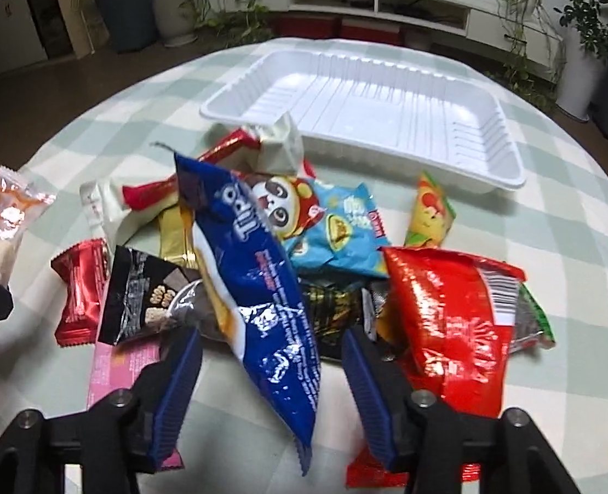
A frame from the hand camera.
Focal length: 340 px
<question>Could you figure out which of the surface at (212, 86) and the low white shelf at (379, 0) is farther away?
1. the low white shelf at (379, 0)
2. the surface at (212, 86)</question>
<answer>1</answer>
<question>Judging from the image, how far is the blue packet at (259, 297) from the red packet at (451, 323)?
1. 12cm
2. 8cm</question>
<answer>2</answer>
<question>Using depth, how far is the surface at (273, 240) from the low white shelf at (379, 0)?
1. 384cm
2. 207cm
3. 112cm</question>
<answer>2</answer>
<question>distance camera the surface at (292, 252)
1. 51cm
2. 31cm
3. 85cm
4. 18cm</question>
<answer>4</answer>
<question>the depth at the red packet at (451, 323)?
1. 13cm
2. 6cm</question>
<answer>1</answer>
